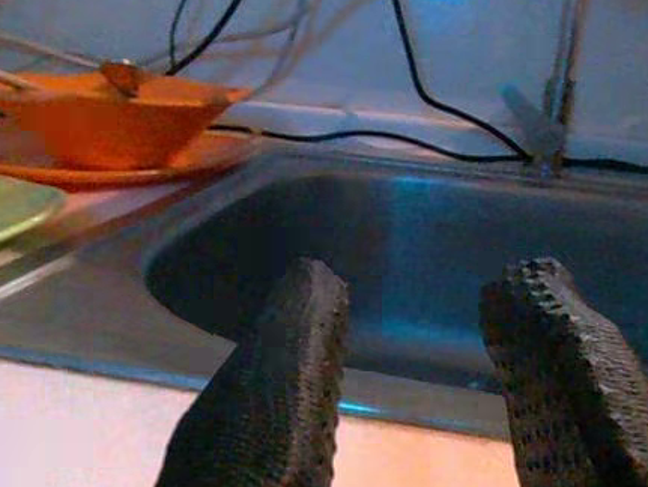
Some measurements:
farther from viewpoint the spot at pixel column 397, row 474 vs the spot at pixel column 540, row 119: the spot at pixel column 540, row 119
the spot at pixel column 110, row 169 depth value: 45.8 centimeters
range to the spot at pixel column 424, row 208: 53.9 centimeters
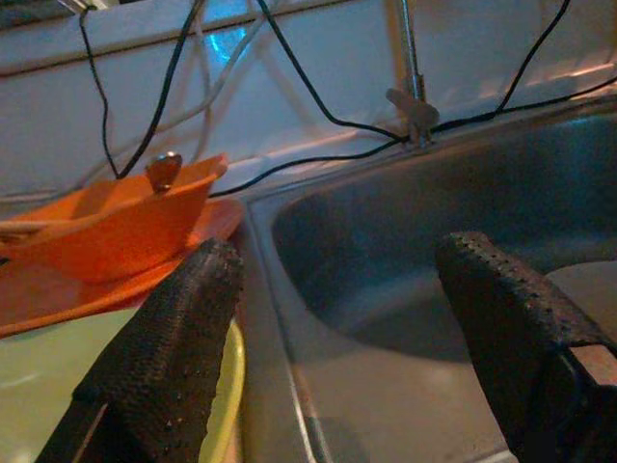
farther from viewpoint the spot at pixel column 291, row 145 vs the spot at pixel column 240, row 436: the spot at pixel column 291, row 145
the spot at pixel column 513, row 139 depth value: 48.8 centimeters
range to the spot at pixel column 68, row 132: 44.3 centimeters
